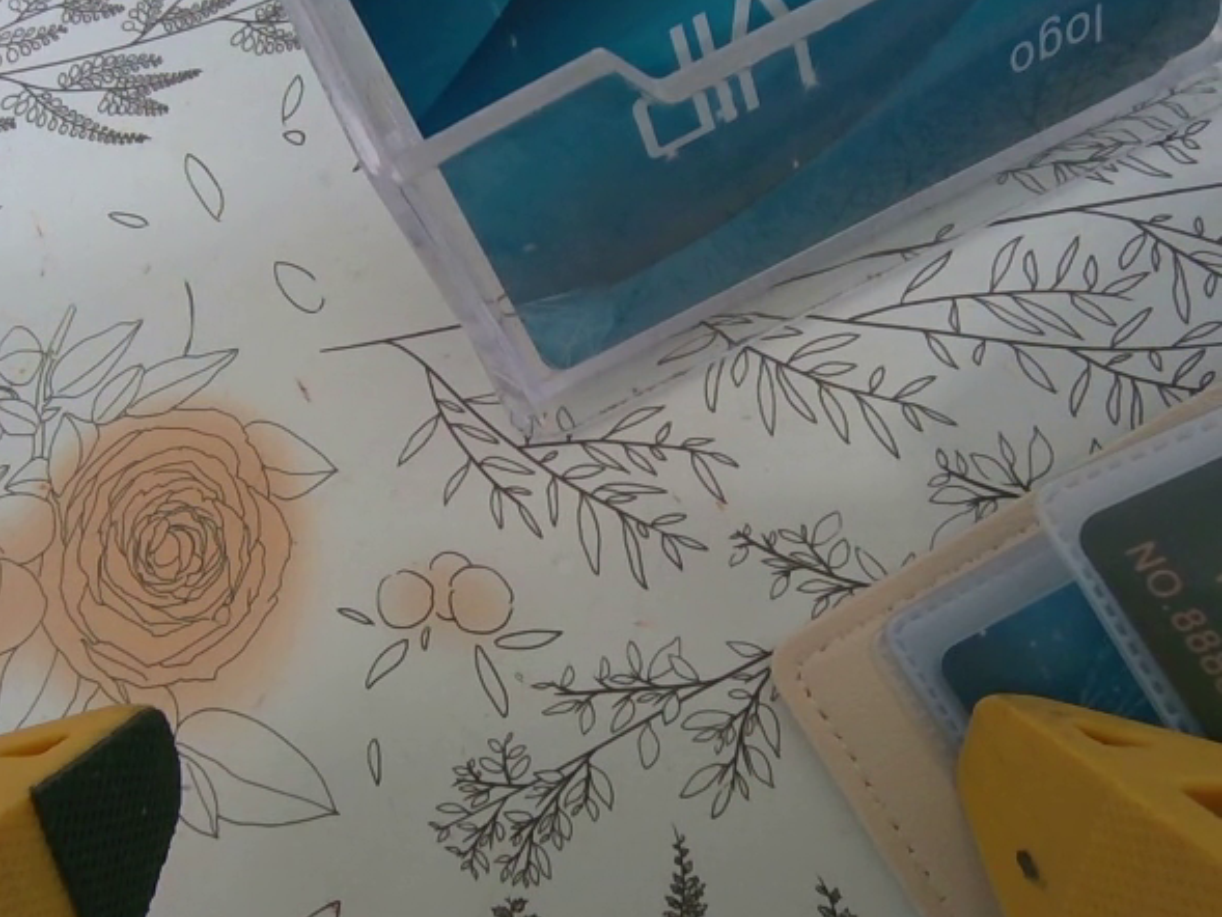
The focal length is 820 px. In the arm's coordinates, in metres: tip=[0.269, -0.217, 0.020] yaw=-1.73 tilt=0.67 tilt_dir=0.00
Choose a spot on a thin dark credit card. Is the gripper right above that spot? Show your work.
Thin dark credit card: pixel (1154, 546)
Where the gripper would land: (579, 726)
Offset right in the image ≈ 0.069 m
Offset up in the image ≈ 0.020 m
Image right, in the arm's axes = (cos(yaw), sin(yaw)) = (cos(-1.73), sin(-1.73)) = (-0.159, -0.987)
Image up, in the arm's axes = (-sin(yaw), cos(yaw)) = (0.987, -0.159)
Move = offset right * image right + offset up * image up = 0.069 * (-0.159, -0.987) + 0.020 * (0.987, -0.159) = (0.009, -0.071) m
Goal = tip + move = (0.269, -0.217) + (0.009, -0.071) = (0.278, -0.288) m
Length of the move = sqrt(0.009^2 + (-0.071)^2) = 0.072 m
Lined up (within 0.02 m)? 0.072 >= 0.02, so no
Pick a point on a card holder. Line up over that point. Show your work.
Card holder: pixel (878, 739)
Where the gripper would land: (579, 726)
Offset right in the image ≈ 0.037 m
Offset up in the image ≈ -0.002 m
Image right, in the arm's axes = (cos(yaw), sin(yaw)) = (cos(-1.73), sin(-1.73)) = (-0.159, -0.987)
Image up, in the arm's axes = (-sin(yaw), cos(yaw)) = (0.987, -0.159)
Move = offset right * image right + offset up * image up = 0.037 * (-0.159, -0.987) + (-0.002) * (0.987, -0.159) = (-0.008, -0.036) m
Goal = tip + move = (0.269, -0.217) + (-0.008, -0.036) = (0.261, -0.253) m
Length of the move = sqrt((-0.008)^2 + (-0.036)^2) = 0.037 m
Lined up before the move (within 0.02 m)? 0.037 >= 0.02, so no
